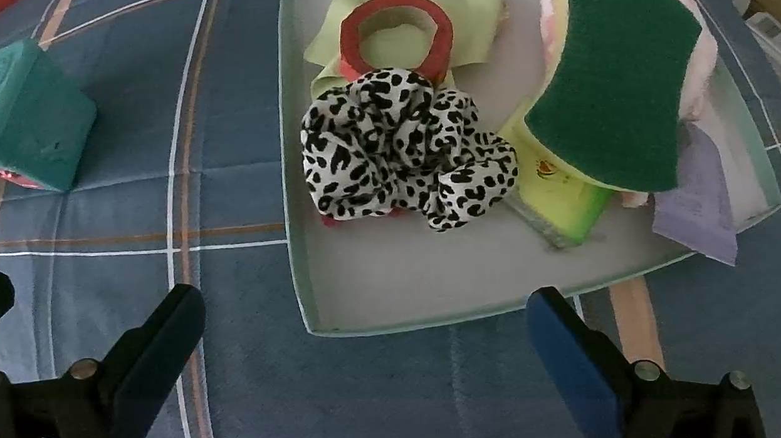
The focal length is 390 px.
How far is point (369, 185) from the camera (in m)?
0.139
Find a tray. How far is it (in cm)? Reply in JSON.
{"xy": [290, 132], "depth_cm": 18.0}
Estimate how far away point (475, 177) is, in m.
0.137
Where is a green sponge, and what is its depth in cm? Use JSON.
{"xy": [622, 72], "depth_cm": 12.5}
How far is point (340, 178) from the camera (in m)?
0.135
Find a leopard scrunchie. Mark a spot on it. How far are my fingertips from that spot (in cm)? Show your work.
Where the fingertips would meet: at (364, 280), depth ≈ 12.9 cm
Leopard scrunchie: at (405, 150), depth ≈ 15.0 cm
Forward = object depth - fingertip depth = 15.0 - 12.9 = 2.1 cm
Right of the fingertips ≈ 1.6 cm
Down from the fingertips ≈ -4.6 cm
Distance = sqrt(forward^2 + right^2 + down^2) = sqrt(2.1^2 + 1.6^2 + (-4.6)^2) = 5.3 cm
